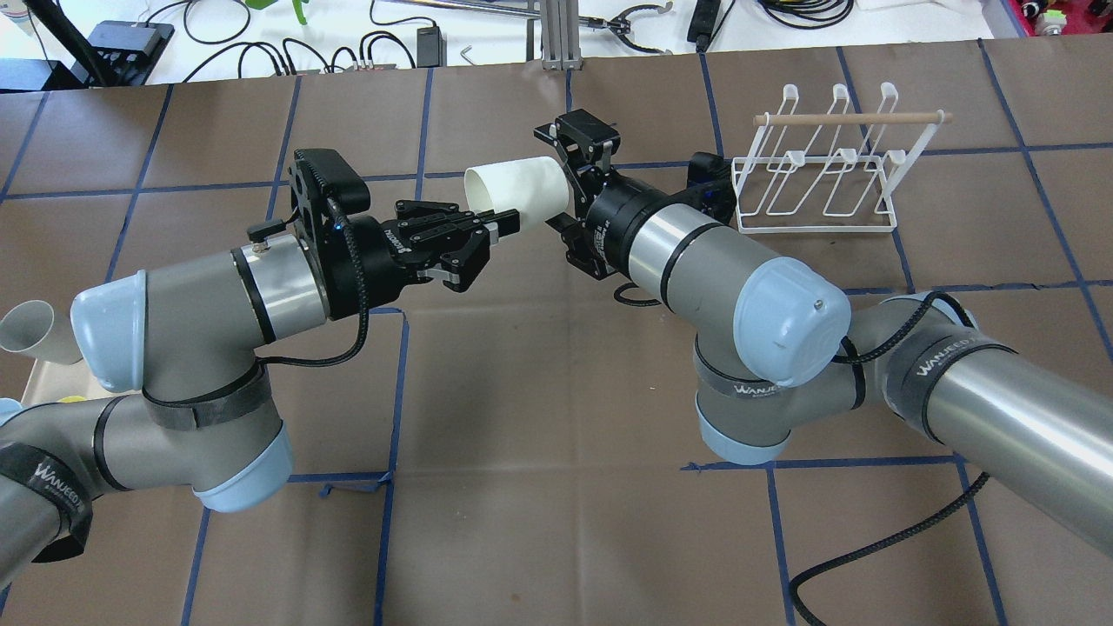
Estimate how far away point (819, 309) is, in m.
0.373
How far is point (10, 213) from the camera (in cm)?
101.4
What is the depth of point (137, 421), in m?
0.448
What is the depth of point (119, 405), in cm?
46.1
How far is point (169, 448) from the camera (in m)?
0.445
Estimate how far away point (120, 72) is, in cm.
122.7
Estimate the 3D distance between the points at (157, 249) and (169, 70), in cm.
49.5
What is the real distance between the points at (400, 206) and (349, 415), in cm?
39.8
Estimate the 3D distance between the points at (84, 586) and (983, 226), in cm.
132.1
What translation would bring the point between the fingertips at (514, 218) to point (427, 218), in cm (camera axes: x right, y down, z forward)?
-7.2, 0.6, -3.7
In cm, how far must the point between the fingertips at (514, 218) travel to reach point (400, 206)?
10.3
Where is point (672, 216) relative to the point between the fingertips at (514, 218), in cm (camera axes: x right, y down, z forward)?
12.6, 1.5, -10.7
